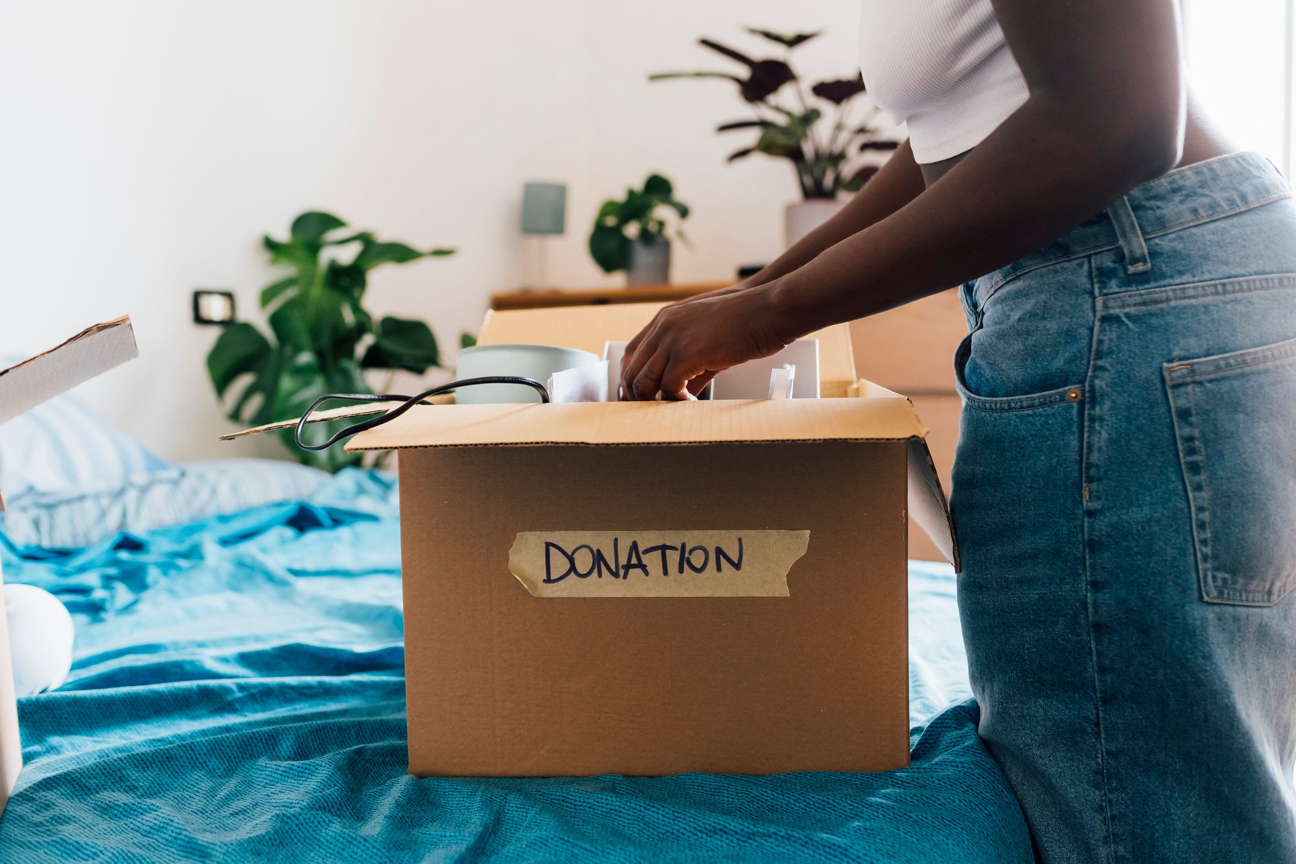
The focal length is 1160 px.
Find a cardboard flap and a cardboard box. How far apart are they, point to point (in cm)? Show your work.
Cardboard flap: at (641, 421), depth ~ 80.9 cm
Cardboard box: at (658, 575), depth ~ 87.2 cm
Gap in the image plane ~ 11.6 cm
Depth gap = 87.2 - 80.9 = 6.3 cm
Straight-line distance = sqrt(gap in the image plane**2 + depth gap**2) = sqrt(11.6**2 + 6.3**2) = 13.2 cm
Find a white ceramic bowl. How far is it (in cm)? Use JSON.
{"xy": [513, 367], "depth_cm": 109.9}
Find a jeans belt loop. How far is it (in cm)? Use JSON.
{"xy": [1129, 236], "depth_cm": 84.9}
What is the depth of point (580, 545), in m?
0.876
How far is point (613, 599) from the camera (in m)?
0.877
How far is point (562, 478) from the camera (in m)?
0.873
